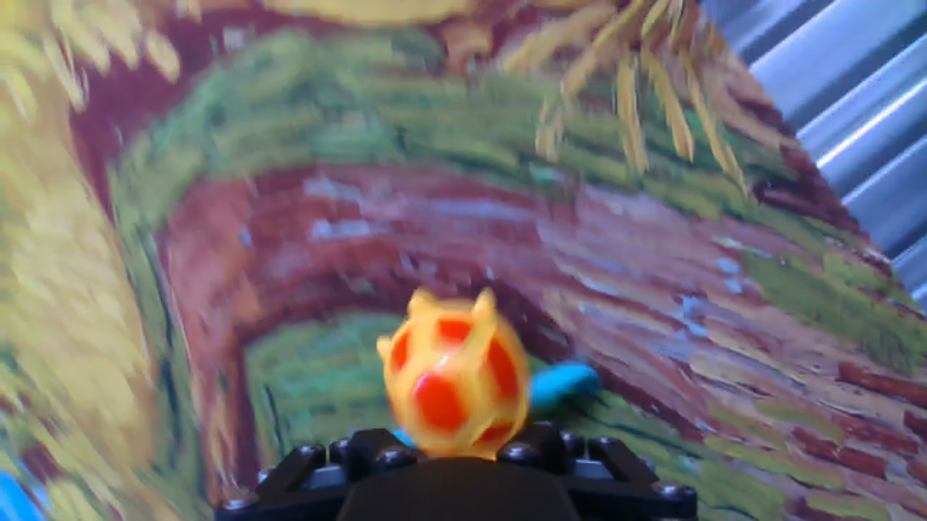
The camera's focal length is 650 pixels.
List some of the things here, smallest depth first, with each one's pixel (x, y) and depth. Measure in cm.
blue object: [549, 387], 31.9 cm
corrugated metal sheet: [849, 77], 32.3 cm

